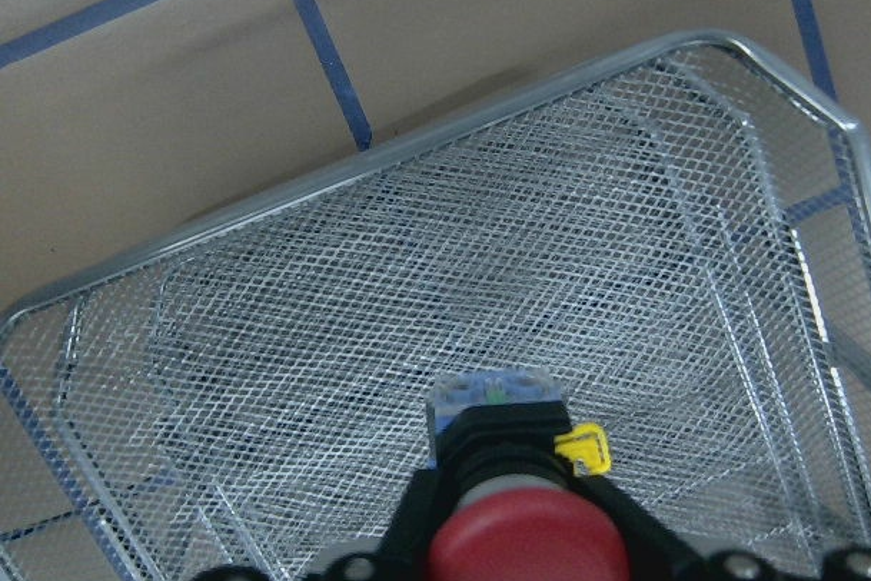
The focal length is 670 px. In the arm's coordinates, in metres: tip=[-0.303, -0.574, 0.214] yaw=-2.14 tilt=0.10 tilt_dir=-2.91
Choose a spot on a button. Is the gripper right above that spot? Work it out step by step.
Button: pixel (528, 551)
Spot straight below the gripper: (509, 504)
Gap right in the image: about -0.001 m
Gap up in the image: about 0.010 m (measured in the arm's xy plane; from this camera angle, the point appears below the landing spot)
Image right, in the arm's axes = (cos(yaw), sin(yaw)) = (cos(-2.14), sin(-2.14)) = (-0.539, -0.842)
Image up, in the arm's axes = (-sin(yaw), cos(yaw)) = (0.842, -0.539)
Move = gap right * image right + gap up * image up = -0.001 * (-0.539, -0.842) + 0.010 * (0.842, -0.539) = (0.009, -0.005) m
Goal = tip + move = (-0.303, -0.574) + (0.009, -0.005) = (-0.294, -0.579) m
Distance to move = sqrt(0.009^2 + (-0.005)^2) = 0.010 m
Lined up (within 0.02 m)? 0.010 < 0.02, so yes
